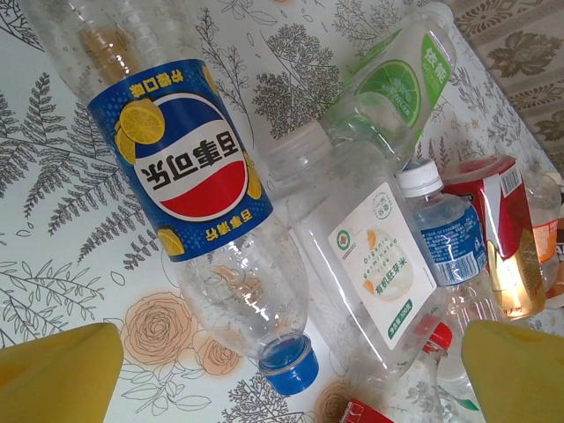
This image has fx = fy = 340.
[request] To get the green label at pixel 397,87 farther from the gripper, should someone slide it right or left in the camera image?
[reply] right
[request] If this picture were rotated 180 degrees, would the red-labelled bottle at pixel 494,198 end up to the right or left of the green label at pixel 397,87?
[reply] left
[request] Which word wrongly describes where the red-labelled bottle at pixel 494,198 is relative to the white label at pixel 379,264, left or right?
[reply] left
